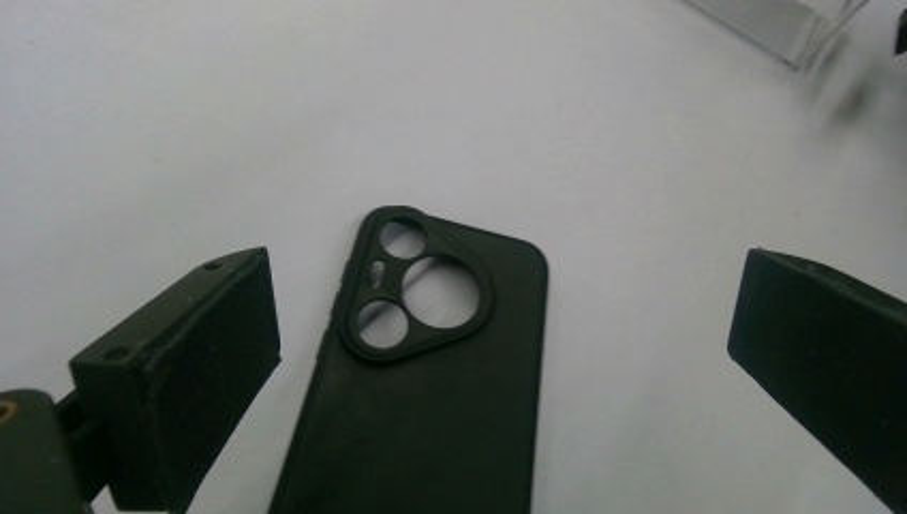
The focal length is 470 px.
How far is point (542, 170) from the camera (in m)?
0.226
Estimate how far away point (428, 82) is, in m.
0.238
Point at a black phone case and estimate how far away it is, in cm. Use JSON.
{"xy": [413, 437], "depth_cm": 14.7}
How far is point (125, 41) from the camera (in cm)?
21.0
